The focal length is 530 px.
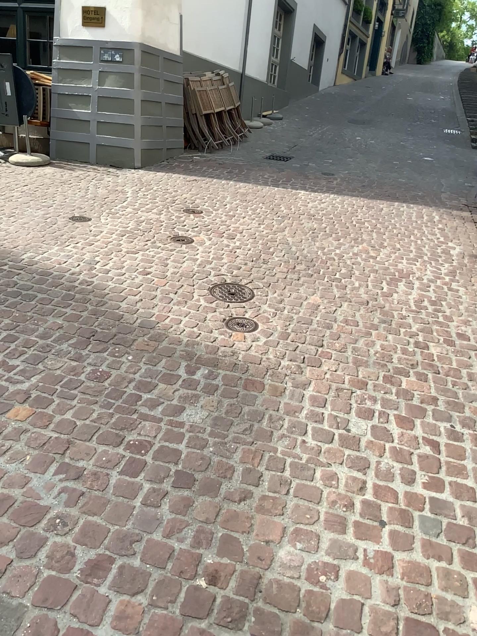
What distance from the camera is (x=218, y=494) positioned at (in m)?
1.93

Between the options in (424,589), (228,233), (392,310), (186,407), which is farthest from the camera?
(228,233)

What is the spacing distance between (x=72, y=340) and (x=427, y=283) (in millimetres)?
2547

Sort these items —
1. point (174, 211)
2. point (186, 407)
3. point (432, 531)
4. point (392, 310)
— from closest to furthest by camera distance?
point (432, 531) < point (186, 407) < point (392, 310) < point (174, 211)

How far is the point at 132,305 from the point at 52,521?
1.61 meters

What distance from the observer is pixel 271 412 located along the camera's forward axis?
241cm

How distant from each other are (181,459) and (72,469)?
410 millimetres

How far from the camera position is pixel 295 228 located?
4809mm

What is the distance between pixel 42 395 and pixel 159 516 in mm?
874

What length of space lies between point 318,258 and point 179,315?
150cm

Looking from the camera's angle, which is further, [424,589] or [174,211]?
[174,211]

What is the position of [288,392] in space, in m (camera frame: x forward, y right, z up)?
(2.56, 0.24, -0.39)

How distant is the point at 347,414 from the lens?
7.99 feet

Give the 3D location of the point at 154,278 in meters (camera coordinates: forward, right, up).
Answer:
(3.55, -0.56, 0.22)

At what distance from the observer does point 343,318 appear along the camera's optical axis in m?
3.29

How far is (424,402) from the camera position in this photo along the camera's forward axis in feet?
8.48

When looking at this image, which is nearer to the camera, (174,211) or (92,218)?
(92,218)

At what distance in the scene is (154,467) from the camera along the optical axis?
2.02 meters

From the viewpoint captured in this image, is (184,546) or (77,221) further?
(77,221)

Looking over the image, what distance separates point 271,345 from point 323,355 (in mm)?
290

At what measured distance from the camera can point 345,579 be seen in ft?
5.47

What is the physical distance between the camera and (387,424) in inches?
94.3

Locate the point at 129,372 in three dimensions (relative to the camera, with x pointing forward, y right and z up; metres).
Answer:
(2.58, -0.53, -0.30)
